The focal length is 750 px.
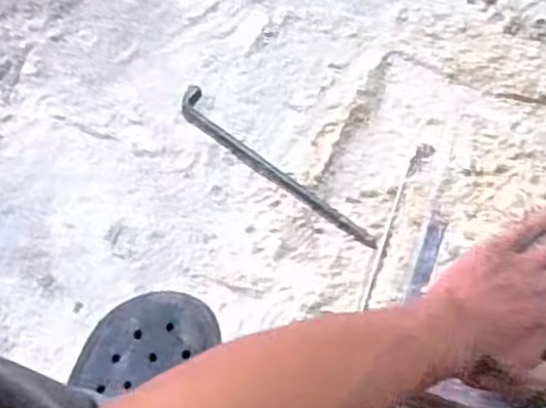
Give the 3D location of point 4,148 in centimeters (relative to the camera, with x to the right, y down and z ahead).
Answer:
(-25.1, -5.2, 72.5)

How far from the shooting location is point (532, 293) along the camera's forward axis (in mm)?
498

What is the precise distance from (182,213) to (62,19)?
253 mm

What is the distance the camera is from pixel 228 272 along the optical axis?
683 millimetres

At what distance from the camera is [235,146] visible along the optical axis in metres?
0.72

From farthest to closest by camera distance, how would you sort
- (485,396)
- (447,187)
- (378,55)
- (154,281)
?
(378,55) > (154,281) > (447,187) > (485,396)

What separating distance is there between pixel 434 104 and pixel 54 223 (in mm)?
378

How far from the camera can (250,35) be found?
76.1 centimetres

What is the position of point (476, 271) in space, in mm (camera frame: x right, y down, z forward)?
(138, 46, 495)

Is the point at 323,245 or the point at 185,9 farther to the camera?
the point at 185,9

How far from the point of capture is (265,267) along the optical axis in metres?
0.68

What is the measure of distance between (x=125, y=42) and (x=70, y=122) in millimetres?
101

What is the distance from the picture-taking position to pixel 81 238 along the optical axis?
69.4cm

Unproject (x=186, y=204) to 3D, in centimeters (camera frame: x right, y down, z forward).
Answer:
(-8.0, 0.0, 70.2)

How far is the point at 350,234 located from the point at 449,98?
174 mm

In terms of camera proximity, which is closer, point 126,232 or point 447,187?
point 447,187

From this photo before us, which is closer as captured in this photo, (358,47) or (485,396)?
(485,396)

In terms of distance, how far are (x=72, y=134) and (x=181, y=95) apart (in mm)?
109

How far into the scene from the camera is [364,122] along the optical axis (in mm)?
728

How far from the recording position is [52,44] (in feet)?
2.54

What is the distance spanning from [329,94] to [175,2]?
0.612 feet

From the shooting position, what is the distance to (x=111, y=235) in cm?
69.3

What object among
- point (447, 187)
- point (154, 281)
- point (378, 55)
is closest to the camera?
point (447, 187)
